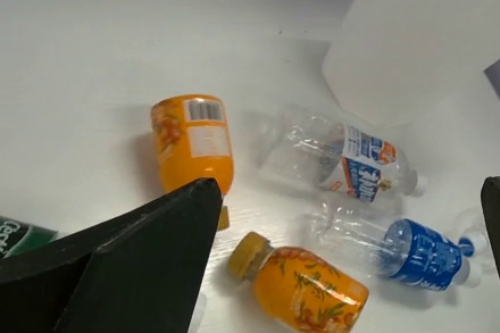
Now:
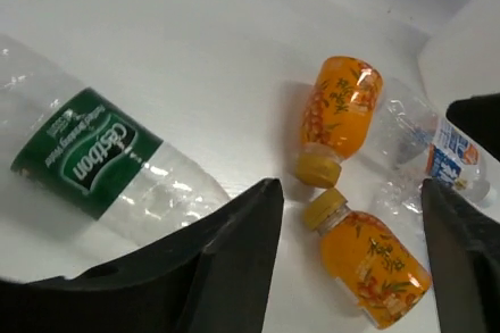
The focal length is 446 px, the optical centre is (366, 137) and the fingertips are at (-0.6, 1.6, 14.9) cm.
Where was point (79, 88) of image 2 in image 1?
out of view
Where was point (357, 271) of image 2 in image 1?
[291, 307]
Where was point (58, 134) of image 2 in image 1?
out of view
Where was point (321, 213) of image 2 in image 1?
[244, 260]
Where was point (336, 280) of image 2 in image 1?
[277, 321]
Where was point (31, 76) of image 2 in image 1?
out of view
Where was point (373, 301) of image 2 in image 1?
[314, 332]
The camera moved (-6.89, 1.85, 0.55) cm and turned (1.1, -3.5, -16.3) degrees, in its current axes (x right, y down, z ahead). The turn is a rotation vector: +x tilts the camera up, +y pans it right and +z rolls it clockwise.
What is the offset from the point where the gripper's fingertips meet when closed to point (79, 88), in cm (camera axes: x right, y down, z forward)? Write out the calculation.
Match in image 1: out of view, so can't triangulate
Depth by eye: about 27.3 cm
Right of the camera: about -17.8 cm
Down from the camera: about -3.0 cm
Offset = (right, down, depth) - fingertips = (-17.8, -3.0, 27.3) - (-0.6, 1.6, 14.9) = (-17.2, -4.6, 12.4) cm
Between the fingers? no
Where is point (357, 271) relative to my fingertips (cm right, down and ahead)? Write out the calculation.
Match in image 1: (291, 307)
Lens distortion: small
Without the rotation = (291, 307) rotated by (-1.1, 3.5, 16.3) degrees = (272, 291)
Parallax in x = 272 - 357 = -85 px
Pixels from centre = 272 - 366 = -94 px
Depth = (focal length * move right - pixels from centre * move ahead) / parallax = (446 * (-6.89) - (-94) * 0.55) / (-85) = (-3072.94 - (-51.7)) / (-85) = -3021.24 / (-85) = 35.5 cm
Right of the camera = (x - centre x) * depth / focal length = (357 - 366) * 35.5 / 446 = -0.7 cm
Down from the camera = (y - centre y) * depth / focal length = (271 - 137) * 35.5 / 446 = 10.7 cm
Offset = (right, down, depth) - fingertips = (-0.7, 10.7, 35.5) - (-0.6, 1.6, 14.9) = (-0.1, 9.1, 20.6) cm
Between the fingers? no
